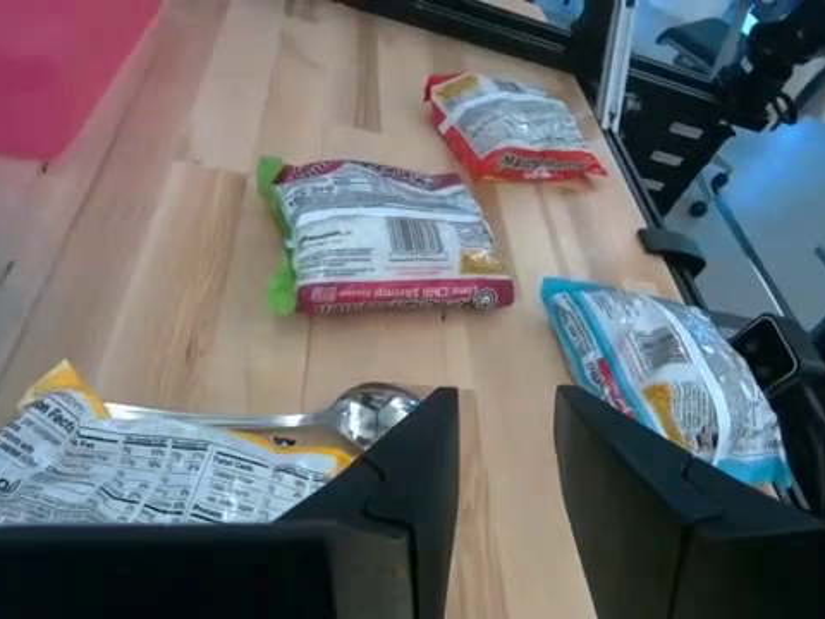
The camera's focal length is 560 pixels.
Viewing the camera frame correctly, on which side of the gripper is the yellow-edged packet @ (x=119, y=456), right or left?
Left
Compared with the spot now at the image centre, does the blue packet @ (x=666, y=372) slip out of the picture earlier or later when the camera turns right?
Later
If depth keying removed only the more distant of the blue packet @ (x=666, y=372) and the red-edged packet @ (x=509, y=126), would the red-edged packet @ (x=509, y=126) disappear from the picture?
Yes
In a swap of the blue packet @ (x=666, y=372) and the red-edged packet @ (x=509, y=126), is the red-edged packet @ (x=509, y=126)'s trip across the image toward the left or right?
Right
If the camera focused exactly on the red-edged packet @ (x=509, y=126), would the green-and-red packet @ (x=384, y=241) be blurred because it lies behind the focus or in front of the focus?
In front of the focus
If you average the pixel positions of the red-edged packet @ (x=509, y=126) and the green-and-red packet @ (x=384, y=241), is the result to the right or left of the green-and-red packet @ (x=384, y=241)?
Right
